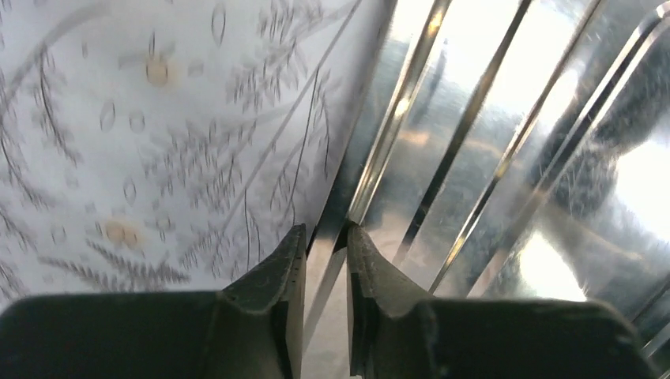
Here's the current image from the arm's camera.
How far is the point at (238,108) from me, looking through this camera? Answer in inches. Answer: 5.1
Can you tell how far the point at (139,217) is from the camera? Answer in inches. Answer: 5.9
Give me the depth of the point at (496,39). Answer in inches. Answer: 4.6
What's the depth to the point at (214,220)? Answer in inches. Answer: 5.9
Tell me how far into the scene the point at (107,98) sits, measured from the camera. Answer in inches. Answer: 5.0
